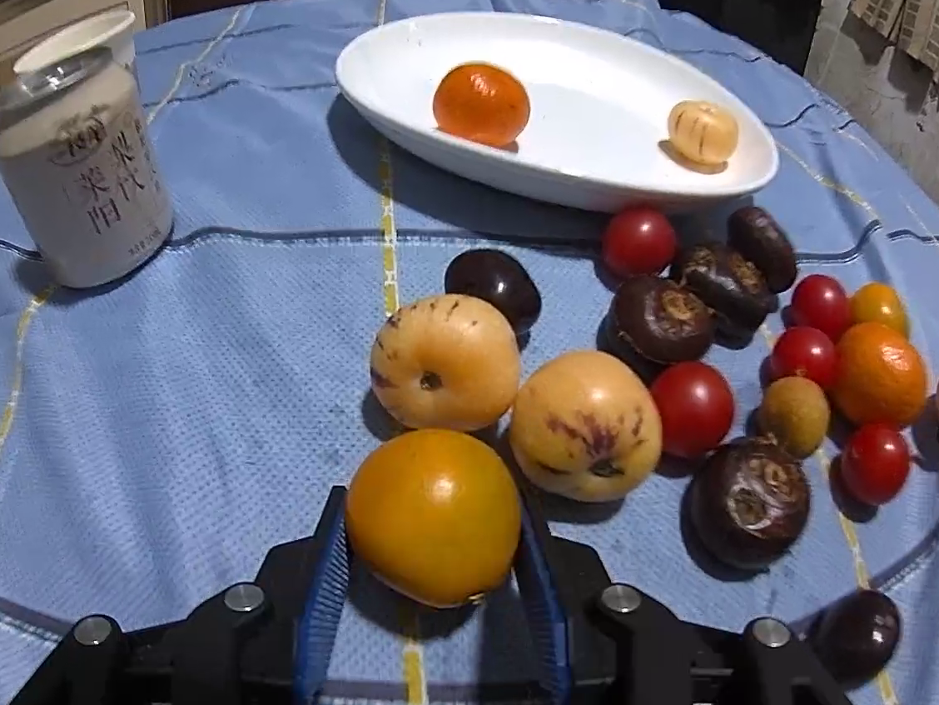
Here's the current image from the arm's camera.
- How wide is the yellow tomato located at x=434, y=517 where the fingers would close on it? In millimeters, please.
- About 37 millimeters
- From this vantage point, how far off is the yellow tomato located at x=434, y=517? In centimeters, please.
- About 9.4 centimeters
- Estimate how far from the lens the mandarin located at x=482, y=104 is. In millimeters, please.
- About 201 millimeters
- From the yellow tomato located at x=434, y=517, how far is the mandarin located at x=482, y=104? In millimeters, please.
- About 182 millimeters
